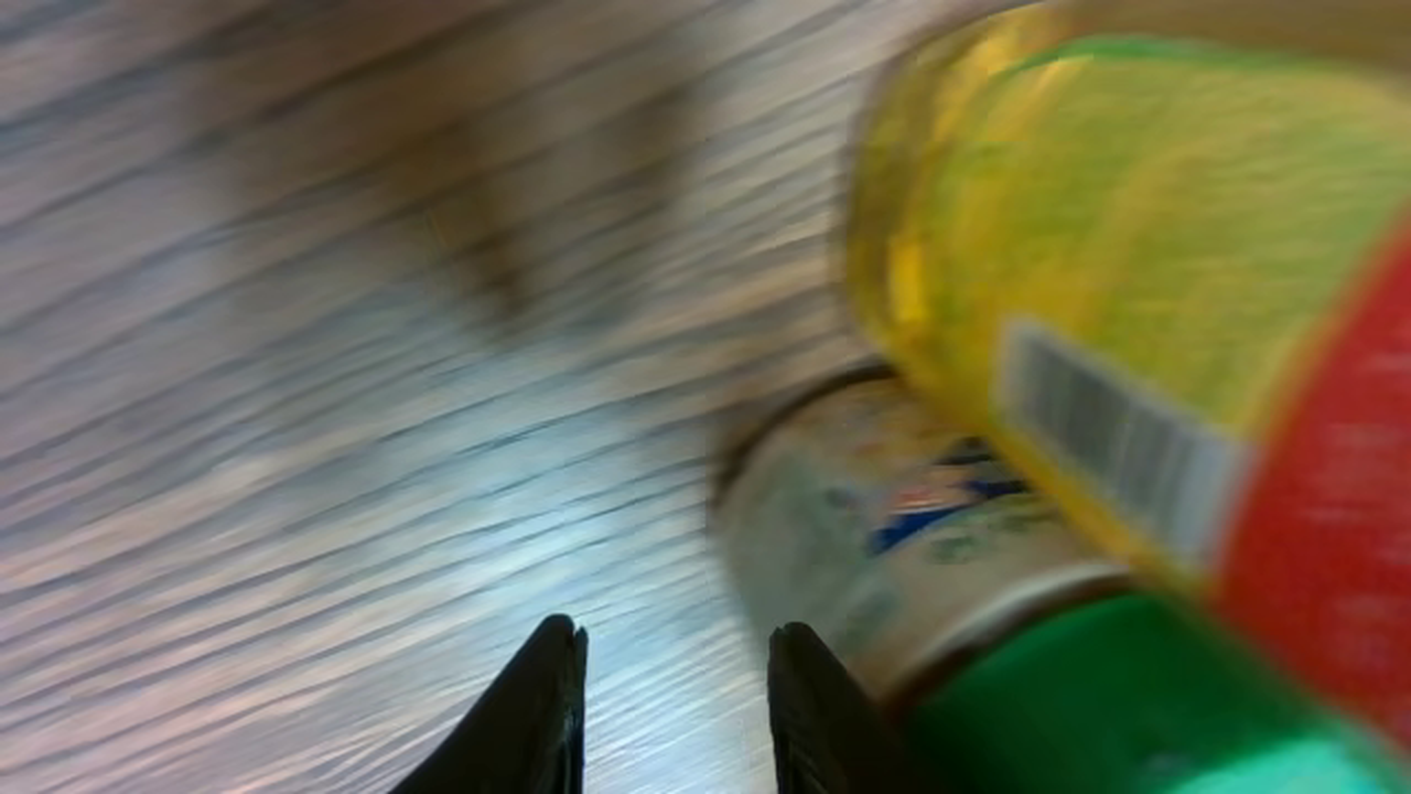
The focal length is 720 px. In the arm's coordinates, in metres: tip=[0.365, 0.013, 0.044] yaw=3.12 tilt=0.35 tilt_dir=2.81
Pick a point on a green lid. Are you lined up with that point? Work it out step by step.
Green lid: at (1118, 704)
Where the gripper would land: (615, 453)
Offset right in the picture ≈ 0.040 m
Offset up in the picture ≈ 0.009 m, ignoring height (the point only appears below the landing spot because of the viewpoint)
Picture right, in the arm's axes = (cos(yaw), sin(yaw)) = (cos(3.12), sin(3.12)) = (-1.000, 0.022)
Picture up, in the arm's axes = (-sin(yaw), cos(yaw)) = (-0.022, -1.000)
Move = offset right × picture right + offset up × picture up = 0.040 × (-1.000, 0.022) + 0.009 × (-0.022, -1.000) = (-0.040, -0.008) m
New position = tip + move = (0.365, 0.013) + (-0.040, -0.008) = (0.325, 0.005) m
Length of the move = √((-0.040)² + (-0.008)²) = 0.041 m
Lined up (within 0.02 m)? 0.041 ≥ 0.02, so no
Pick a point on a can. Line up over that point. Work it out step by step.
Can: at (894, 543)
Where the gripper would land: (615, 453)
Offset right in the picture ≈ 0.032 m
Offset up in the picture ≈ 0.007 m, ignoring height (the point only appears below the landing spot because of the viewpoint)
Picture right, in the arm's axes = (cos(yaw), sin(yaw)) = (cos(3.12), sin(3.12)) = (-1.000, 0.022)
Picture up, in the arm's axes = (-sin(yaw), cos(yaw)) = (-0.022, -1.000)
Move = offset right × picture right + offset up × picture up = 0.032 × (-1.000, 0.022) + 0.007 × (-0.022, -1.000) = (-0.032, -0.006) m
New position = tip + move = (0.365, 0.013) + (-0.032, -0.006) = (0.333, 0.007) m
Length of the move = √((-0.032)² + (-0.006)²) = 0.033 m
Lined up to begin with (within 0.02 m)? 0.033 ≥ 0.02, so no
